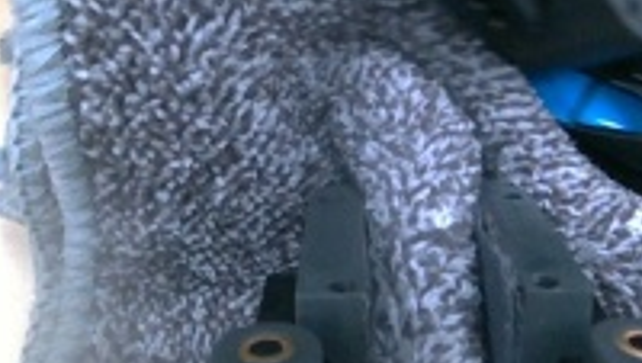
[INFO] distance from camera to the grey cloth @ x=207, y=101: 94 mm.
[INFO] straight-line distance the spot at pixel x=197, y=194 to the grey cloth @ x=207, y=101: 13 mm.
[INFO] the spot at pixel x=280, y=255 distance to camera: 96 mm.
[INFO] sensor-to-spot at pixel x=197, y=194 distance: 96 mm.
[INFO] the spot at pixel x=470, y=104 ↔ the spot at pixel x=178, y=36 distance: 39 mm.
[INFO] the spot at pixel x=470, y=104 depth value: 91 mm.
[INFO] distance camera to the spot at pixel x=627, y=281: 83 mm.
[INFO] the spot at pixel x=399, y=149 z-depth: 88 mm.
